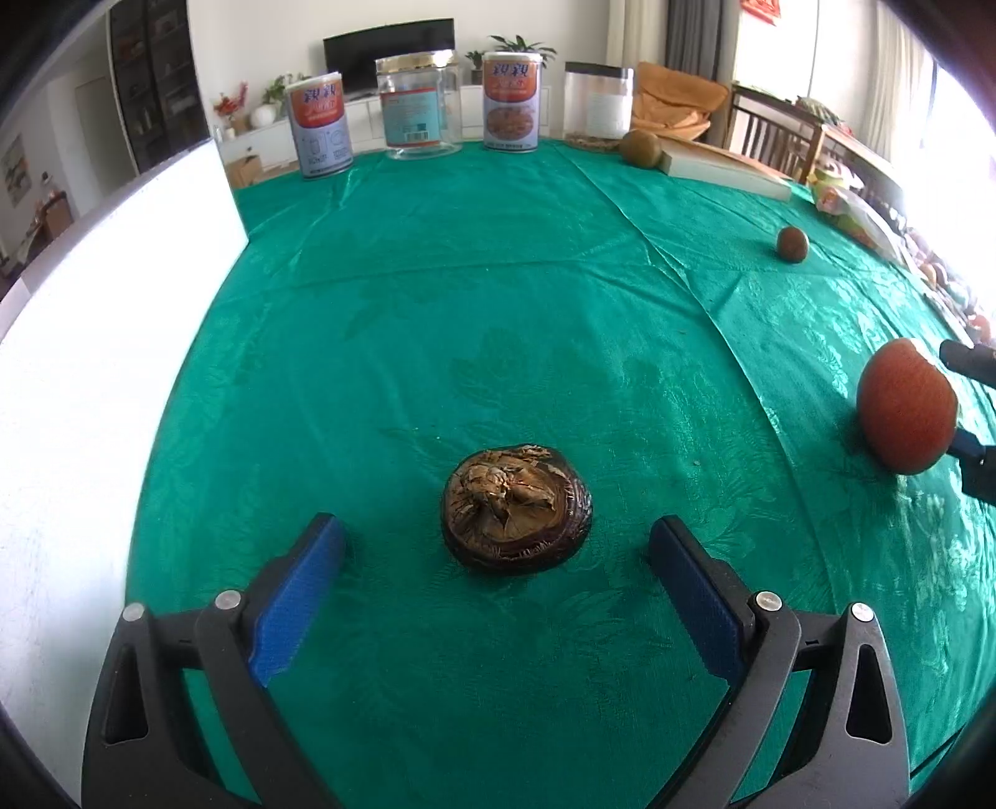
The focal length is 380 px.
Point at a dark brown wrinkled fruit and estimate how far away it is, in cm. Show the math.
Position in the image: (517, 509)
Edges: (442, 521), (590, 499)
Span in pixels = √((590 − 442)² + (521 − 499)²) = 150 px
Actual span ≈ 4.0 cm
Distance from the camera = focal length × actual span / span in pixels = 380 × 4.0 / 150 = 10.1 cm
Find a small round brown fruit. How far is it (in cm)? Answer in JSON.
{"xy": [792, 244], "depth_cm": 21.4}
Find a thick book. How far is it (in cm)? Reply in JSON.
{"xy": [726, 170], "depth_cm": 31.8}
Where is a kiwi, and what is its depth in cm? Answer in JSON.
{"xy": [642, 148], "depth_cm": 31.6}
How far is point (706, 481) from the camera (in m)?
0.122
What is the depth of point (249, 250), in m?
0.237
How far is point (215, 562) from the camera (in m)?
0.103
